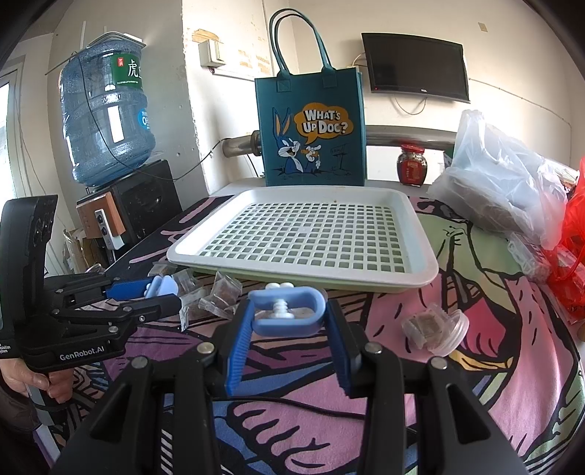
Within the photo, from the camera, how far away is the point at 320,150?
1.699ft

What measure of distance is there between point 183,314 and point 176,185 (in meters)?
0.548

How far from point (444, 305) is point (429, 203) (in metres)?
0.274

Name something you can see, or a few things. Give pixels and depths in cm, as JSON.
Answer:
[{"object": "white screw", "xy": [279, 308], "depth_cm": 11.4}, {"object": "white slotted tray", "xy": [421, 233], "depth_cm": 24.0}]

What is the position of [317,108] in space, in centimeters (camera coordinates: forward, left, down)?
(47.4, -6.1, -30.8)

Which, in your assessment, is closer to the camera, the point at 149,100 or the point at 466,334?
the point at 466,334

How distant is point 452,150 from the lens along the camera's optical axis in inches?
16.69

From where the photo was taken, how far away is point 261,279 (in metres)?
0.247

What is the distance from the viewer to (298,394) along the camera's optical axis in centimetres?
13.4

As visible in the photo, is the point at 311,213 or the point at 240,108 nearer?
the point at 311,213

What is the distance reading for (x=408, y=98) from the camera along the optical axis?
1210 mm

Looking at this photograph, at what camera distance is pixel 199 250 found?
1.010ft

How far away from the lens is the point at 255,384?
0.469ft

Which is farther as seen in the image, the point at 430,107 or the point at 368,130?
the point at 430,107

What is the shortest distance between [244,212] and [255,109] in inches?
24.95

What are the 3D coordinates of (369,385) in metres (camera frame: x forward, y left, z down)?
(0.060, -0.026, 0.049)

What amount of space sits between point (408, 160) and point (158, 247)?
581 millimetres

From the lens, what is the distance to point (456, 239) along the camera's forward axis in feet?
0.898
